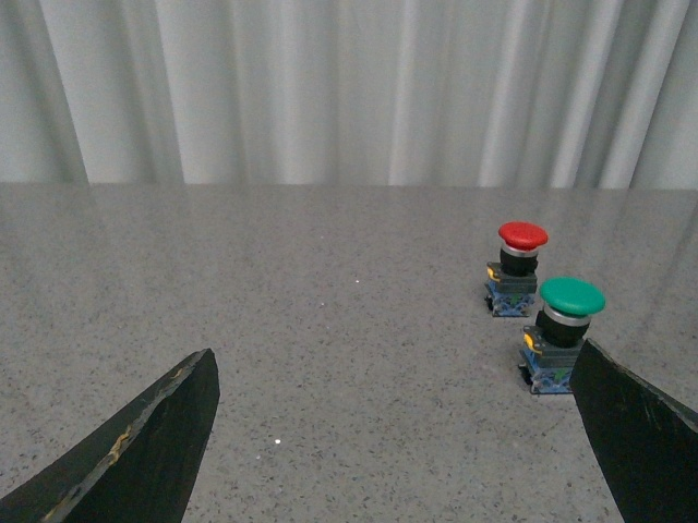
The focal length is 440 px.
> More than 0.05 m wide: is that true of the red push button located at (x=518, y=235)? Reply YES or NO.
NO.
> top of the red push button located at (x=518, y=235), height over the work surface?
It reaches 0.077 m.
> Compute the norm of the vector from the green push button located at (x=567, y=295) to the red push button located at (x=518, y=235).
Close to 0.085 m.
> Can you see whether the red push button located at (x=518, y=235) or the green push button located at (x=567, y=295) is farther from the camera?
I'd go with the red push button.
